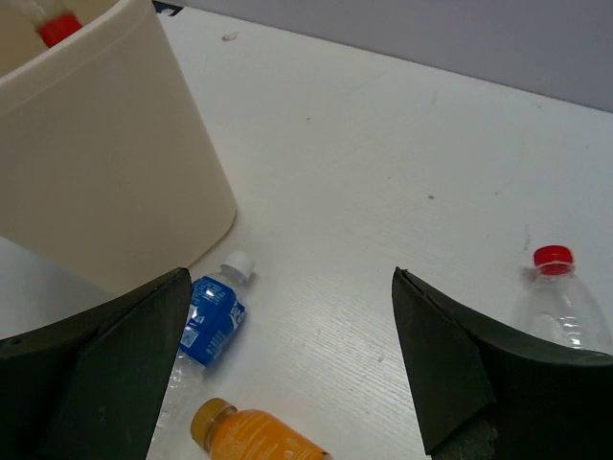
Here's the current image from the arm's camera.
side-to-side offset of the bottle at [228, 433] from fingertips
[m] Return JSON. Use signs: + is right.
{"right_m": -0.055}
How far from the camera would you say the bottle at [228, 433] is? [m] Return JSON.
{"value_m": 0.290}
